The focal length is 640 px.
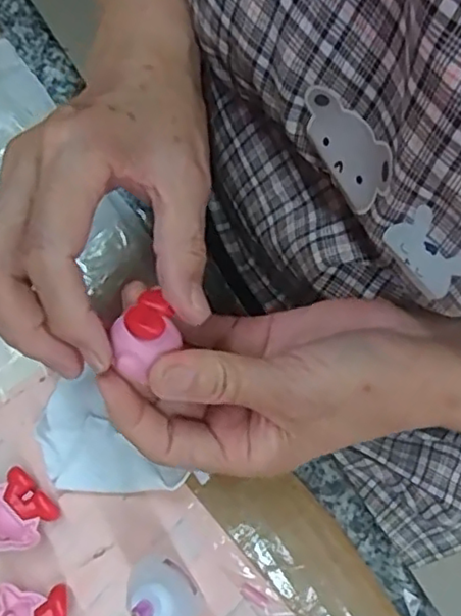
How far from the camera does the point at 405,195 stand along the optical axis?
0.724 ft

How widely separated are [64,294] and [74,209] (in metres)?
0.029

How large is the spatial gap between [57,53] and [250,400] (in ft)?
0.867

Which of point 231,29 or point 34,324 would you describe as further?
point 231,29

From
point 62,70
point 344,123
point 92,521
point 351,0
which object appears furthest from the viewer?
point 62,70

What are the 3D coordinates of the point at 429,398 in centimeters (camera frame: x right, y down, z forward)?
(8.0, 3.7, 25.6)

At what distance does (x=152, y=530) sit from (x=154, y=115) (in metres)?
0.183

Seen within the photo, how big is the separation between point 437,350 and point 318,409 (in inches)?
2.14

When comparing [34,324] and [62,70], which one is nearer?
[34,324]

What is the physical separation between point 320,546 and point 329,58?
0.208 meters

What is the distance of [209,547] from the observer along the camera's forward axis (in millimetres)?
290

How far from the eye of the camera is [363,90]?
22.9cm

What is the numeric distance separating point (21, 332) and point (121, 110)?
9.0 centimetres

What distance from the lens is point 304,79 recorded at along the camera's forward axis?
24.4 cm

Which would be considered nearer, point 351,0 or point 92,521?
point 351,0

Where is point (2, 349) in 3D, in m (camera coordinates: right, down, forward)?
(-0.115, 0.021, 0.320)

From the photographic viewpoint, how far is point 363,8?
0.216 m

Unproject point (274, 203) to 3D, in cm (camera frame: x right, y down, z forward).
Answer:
(2.3, -5.3, 33.1)

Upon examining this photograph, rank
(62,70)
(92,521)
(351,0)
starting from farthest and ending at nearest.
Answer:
(62,70) → (92,521) → (351,0)

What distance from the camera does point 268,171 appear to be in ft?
1.079

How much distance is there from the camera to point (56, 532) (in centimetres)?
29.5

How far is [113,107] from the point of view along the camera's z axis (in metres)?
0.240

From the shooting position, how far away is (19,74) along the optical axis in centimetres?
38.1
